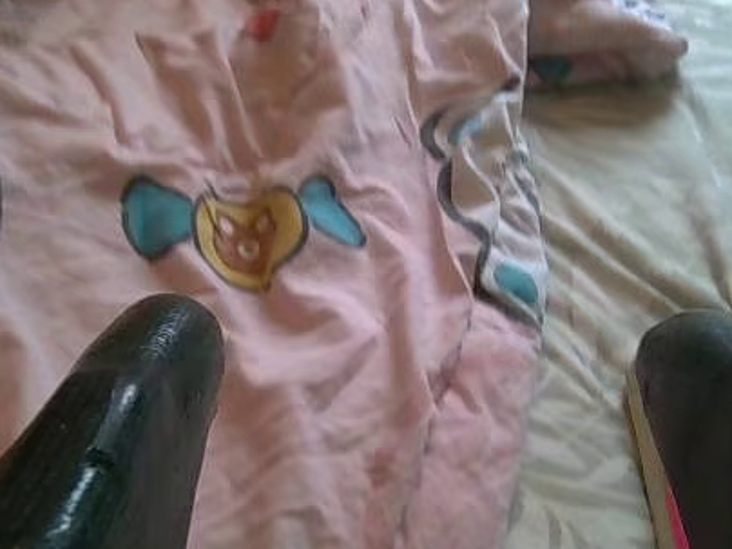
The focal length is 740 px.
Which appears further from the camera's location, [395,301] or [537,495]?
[395,301]

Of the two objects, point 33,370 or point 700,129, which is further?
point 700,129

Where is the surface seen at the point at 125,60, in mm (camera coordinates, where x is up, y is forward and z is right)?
(141, 489, -158)

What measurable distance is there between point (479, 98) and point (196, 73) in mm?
190

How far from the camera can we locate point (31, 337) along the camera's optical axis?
1.022 feet

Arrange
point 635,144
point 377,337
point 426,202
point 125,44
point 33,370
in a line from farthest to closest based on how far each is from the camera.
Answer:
point 635,144
point 125,44
point 426,202
point 377,337
point 33,370

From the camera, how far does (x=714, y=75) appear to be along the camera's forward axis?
737mm

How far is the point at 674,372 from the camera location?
9.2cm

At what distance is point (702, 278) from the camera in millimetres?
477

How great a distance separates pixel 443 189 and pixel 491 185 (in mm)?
31

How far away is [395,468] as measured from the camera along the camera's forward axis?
0.31 m

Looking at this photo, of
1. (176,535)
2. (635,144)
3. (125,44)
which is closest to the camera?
(176,535)

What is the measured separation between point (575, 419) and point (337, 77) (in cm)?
25.4

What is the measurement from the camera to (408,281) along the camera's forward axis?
1.297ft

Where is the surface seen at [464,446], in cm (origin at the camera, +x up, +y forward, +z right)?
(-7.8, 33.0, 4.4)

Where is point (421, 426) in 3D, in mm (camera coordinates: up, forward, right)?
(-69, 331, 25)

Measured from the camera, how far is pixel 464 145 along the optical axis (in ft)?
1.57

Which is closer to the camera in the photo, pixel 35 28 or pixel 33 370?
pixel 33 370

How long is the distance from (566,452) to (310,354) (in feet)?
0.44

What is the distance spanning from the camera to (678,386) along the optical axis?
92mm

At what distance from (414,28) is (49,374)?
14.67 inches

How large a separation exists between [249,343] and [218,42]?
0.857 ft

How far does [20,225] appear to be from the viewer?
0.35 metres
